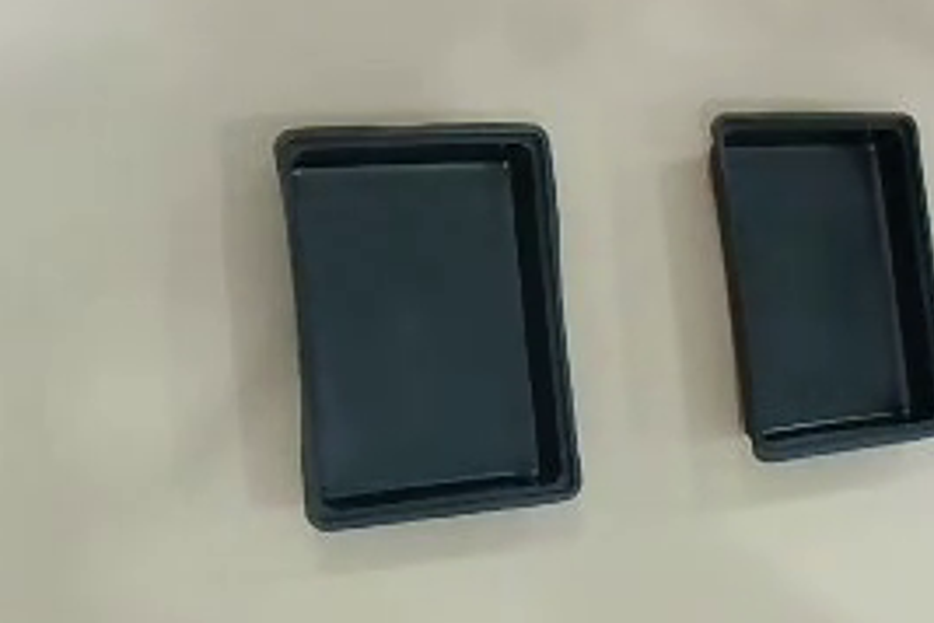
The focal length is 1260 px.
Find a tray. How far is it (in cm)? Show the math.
Location: (435, 379)
Edges: (298, 332), (559, 310)
Size in pixels = sqrt((559 - 298)^2 + (332 - 310)^2) = 262 px
Actual size ≈ 13.1 cm
Depth = focal length * actual size / size in pixels = 1260 * 13.1 / 262 = 63.0 cm
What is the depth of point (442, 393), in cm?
63.1
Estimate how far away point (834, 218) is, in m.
0.710
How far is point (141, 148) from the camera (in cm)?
57.1
